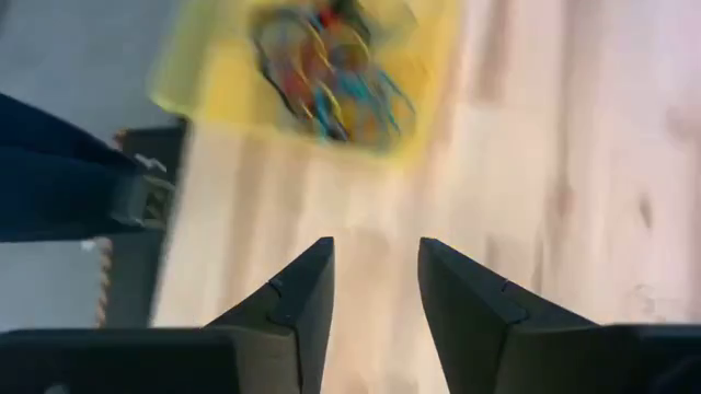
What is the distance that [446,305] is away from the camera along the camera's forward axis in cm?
8.4

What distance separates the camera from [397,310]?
0.334m

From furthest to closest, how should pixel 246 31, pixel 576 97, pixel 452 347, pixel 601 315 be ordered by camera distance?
pixel 246 31, pixel 576 97, pixel 601 315, pixel 452 347

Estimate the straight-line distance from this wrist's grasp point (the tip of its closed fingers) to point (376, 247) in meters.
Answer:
0.239

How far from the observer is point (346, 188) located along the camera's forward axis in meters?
0.360

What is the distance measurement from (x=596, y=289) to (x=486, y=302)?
1.020 feet

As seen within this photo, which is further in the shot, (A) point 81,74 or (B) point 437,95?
(A) point 81,74

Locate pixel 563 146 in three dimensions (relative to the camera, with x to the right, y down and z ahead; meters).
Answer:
(0.199, -0.047, 0.328)

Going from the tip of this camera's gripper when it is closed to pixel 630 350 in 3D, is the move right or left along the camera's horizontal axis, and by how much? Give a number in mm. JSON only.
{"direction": "right", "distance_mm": 19}

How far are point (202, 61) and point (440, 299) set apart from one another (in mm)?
388

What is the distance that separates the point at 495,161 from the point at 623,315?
169 millimetres

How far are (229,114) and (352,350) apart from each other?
28.1 cm

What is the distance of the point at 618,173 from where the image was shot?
31.6cm

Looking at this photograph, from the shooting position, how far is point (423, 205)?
0.343 metres

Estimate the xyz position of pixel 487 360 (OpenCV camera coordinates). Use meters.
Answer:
(0.026, 0.031, 0.066)

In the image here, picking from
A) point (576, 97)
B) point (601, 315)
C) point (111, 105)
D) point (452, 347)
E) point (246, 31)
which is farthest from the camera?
point (111, 105)

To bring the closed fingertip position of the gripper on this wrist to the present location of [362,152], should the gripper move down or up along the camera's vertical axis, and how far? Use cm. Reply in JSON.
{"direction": "up", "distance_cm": 6.3}

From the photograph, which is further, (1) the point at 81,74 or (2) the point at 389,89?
(1) the point at 81,74

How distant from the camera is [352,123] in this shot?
36.3cm

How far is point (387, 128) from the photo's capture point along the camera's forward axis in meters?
0.360

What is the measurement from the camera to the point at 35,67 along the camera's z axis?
1544mm

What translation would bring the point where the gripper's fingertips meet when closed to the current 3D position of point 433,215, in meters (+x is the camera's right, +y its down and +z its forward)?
(0.070, -0.001, 0.231)

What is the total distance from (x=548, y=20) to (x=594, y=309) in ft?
0.903

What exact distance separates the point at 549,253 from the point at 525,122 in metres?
0.124

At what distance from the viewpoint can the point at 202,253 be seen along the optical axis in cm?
37.8

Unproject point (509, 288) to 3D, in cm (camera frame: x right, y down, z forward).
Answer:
(3.3, 1.9, 7.3)
